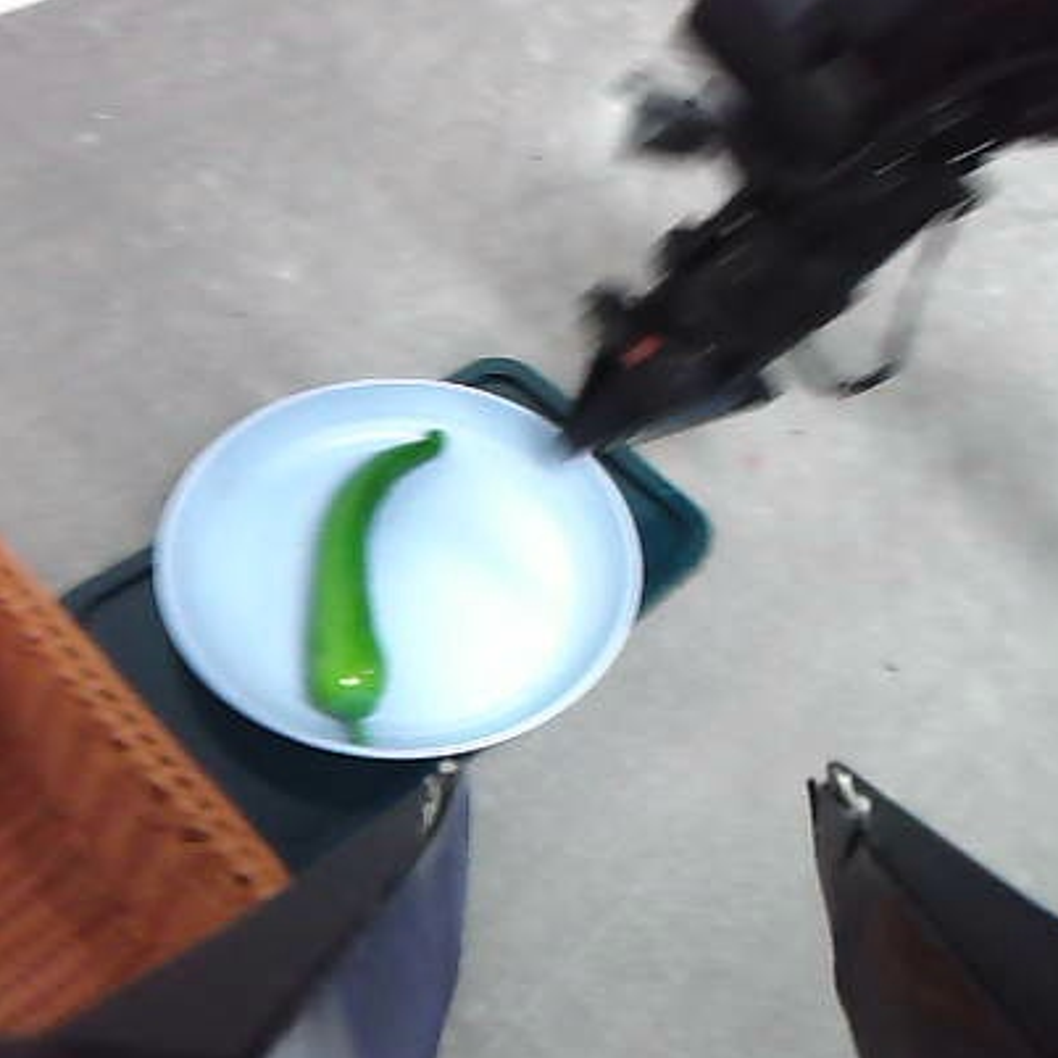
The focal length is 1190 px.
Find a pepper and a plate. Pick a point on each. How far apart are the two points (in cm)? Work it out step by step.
Pepper: at (343, 656), depth ≈ 47.7 cm
Plate: at (506, 564), depth ≈ 55.0 cm
Gap across the image ≈ 6.8 cm
Depth gap = 55.0 − 47.7 = 7.3 cm
Distance = √(gap across the image² + depth gap²) = √(6.8² + 7.3²) = 10.0 cm
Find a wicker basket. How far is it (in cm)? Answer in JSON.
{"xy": [85, 854], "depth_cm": 43.5}
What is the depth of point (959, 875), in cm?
10.2
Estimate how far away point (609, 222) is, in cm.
71.4
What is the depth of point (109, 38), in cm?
72.5
